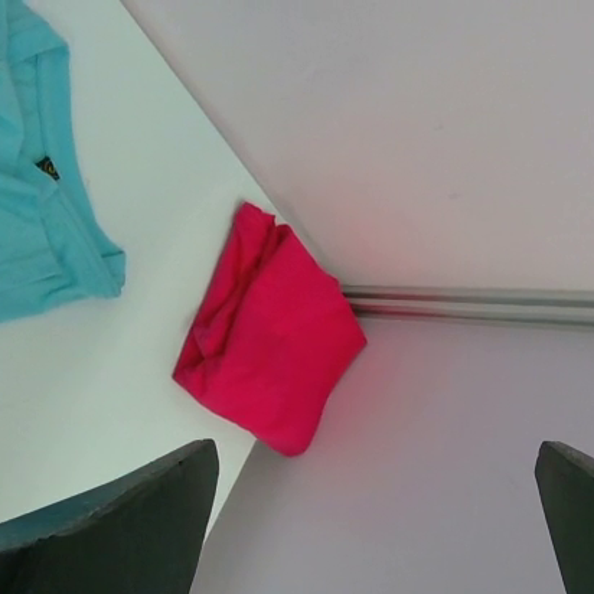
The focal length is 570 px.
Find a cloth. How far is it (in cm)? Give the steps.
Position in the image: (274, 338)
Edge pixels: (224, 416), (312, 258)
Size in the image = sqrt((312 - 224)**2 + (416 - 258)**2) = 181 px
True size ~ 17.6 cm
Distance = focal length * true size / size in the image = 570 * 17.6 / 181 = 55.4 cm
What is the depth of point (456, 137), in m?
0.426
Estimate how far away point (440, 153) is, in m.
0.445
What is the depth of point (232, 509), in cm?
61.0
